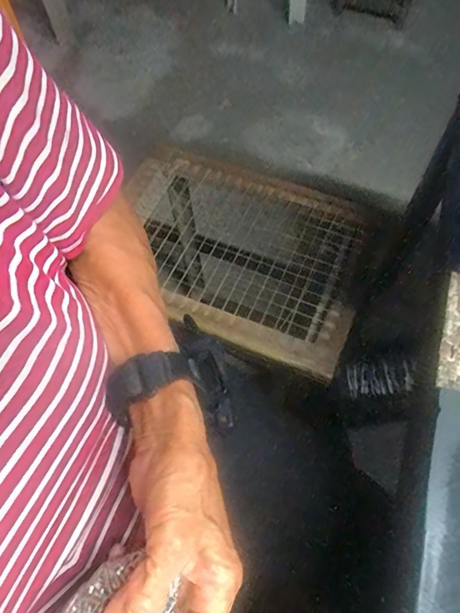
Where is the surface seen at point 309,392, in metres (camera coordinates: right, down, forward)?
(0.085, 0.093, 0.483)

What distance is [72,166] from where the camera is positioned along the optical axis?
0.262 meters

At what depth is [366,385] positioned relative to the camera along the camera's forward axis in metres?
0.462

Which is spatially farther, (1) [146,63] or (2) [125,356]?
(1) [146,63]

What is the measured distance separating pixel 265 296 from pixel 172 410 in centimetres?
27.6

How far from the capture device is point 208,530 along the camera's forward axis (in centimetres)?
22.6

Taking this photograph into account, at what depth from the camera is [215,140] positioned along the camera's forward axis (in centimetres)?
131.9

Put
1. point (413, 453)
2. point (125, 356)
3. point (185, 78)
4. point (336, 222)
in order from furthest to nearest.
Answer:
point (185, 78)
point (336, 222)
point (413, 453)
point (125, 356)

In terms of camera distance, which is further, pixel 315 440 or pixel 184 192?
pixel 184 192

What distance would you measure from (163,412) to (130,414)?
26 millimetres

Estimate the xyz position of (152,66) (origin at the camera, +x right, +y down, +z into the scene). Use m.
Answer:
(-0.244, -0.757, 1.418)

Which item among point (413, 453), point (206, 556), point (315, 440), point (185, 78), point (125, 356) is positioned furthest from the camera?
point (185, 78)

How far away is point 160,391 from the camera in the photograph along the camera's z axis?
26.5 cm

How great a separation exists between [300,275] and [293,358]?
0.343 ft

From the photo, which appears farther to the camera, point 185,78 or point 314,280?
point 185,78

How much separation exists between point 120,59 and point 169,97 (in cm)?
28.0

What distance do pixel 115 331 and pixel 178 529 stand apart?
127 millimetres

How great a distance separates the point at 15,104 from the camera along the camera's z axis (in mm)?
218

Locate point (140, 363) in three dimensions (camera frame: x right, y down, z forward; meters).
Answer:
(-0.054, 0.034, 0.271)

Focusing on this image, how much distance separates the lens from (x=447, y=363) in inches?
11.47

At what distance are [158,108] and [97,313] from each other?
4.184ft

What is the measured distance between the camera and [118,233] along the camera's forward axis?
0.307 metres

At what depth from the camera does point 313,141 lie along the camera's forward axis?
119.0 centimetres
